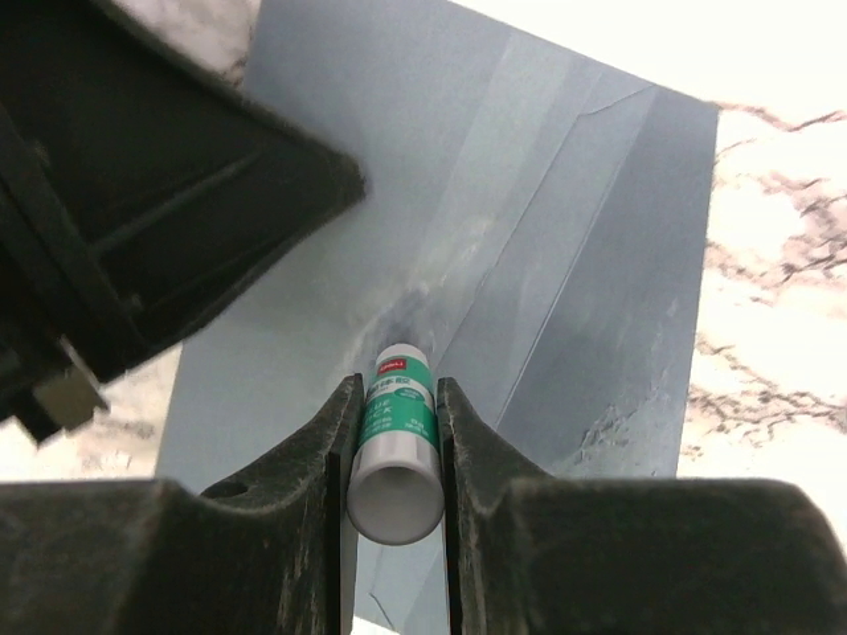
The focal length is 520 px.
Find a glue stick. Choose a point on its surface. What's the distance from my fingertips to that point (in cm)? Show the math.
Where the fingertips would meet: pixel (407, 389), depth ≈ 14.9 cm
Glue stick: pixel (395, 495), depth ≈ 10.1 cm
Forward = object depth - fingertip depth = 10.1 - 14.9 = -4.8 cm
Right of the fingertips ≈ -0.1 cm
Down from the fingertips ≈ 1.4 cm
Distance = sqrt(forward^2 + right^2 + down^2) = sqrt((-4.8)^2 + (-0.1)^2 + 1.4^2) = 5.0 cm
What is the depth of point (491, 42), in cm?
14.2
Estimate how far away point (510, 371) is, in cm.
17.4
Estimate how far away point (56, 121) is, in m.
0.090
